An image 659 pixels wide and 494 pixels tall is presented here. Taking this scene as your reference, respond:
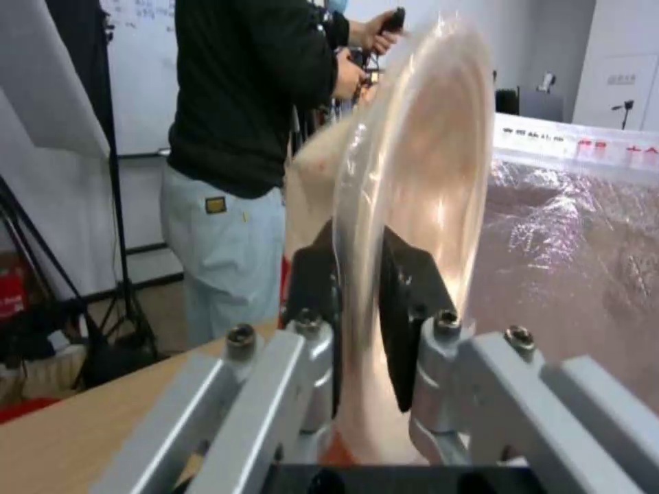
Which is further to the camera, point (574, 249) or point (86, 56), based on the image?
point (86, 56)

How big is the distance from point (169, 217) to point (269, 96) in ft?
1.182

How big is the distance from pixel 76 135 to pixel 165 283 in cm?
153.5

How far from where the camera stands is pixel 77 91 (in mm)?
1087

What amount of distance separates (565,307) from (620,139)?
119mm

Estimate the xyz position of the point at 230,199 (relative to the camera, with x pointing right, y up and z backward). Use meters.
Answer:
(-0.241, 0.094, -0.836)

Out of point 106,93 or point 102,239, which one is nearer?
point 106,93

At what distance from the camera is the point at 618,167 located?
28.6cm

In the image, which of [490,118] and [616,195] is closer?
[490,118]

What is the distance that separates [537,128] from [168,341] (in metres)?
2.162

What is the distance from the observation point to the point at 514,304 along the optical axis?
324 millimetres

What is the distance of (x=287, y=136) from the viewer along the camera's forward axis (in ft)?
2.972

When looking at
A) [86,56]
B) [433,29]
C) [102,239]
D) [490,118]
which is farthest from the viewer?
[102,239]

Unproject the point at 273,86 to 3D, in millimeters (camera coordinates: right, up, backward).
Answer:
(-130, 297, -806)

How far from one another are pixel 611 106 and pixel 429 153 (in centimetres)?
484.7

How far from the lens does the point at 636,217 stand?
0.898 feet

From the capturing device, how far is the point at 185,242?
0.873 metres

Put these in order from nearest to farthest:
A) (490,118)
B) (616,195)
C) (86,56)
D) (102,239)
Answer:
(490,118)
(616,195)
(86,56)
(102,239)

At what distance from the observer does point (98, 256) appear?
2.433m

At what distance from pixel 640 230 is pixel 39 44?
4.609ft

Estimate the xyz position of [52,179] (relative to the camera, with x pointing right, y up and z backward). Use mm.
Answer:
(-1813, 348, -2183)

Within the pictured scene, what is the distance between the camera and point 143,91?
2244 mm

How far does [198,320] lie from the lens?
0.991m
